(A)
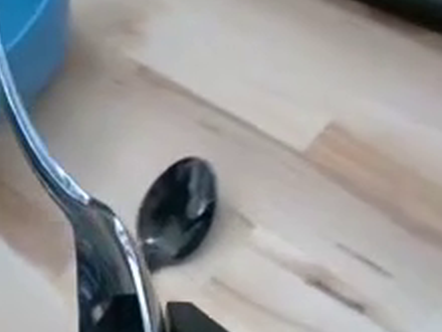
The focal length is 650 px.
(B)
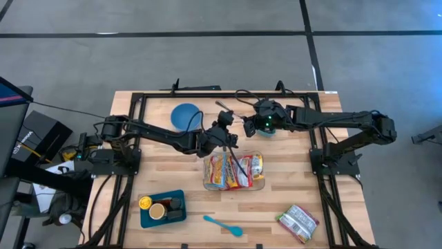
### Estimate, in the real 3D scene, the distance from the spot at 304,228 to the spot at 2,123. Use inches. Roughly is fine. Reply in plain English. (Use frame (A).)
The direct distance between the spot at 304,228 and the spot at 2,123 works out to 7 inches.

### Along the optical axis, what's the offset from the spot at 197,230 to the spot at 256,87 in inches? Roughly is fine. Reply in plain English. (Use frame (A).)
Relative to the spot at 197,230, the spot at 256,87 is further back by 2 inches.

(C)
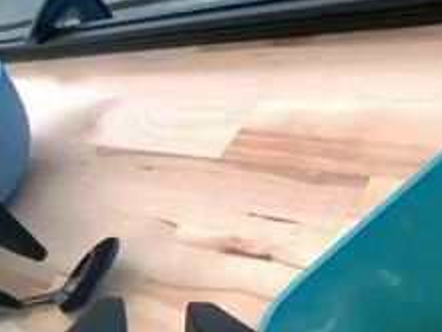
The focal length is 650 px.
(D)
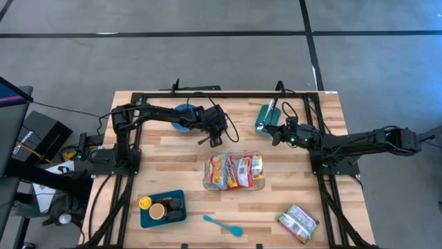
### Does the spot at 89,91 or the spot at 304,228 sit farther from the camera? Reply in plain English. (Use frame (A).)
Comparing the spot at 89,91 with the spot at 304,228, the object at greater depth is the spot at 89,91.

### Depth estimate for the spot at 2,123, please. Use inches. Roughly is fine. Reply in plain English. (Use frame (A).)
In camera coordinates, the spot at 2,123 has a depth of 15 inches.

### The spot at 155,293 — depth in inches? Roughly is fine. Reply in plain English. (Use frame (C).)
The distance from the camera to the spot at 155,293 is 12 inches.

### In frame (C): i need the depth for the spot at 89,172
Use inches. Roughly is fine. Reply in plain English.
The estimated depth of the spot at 89,172 from the camera is 16 inches.

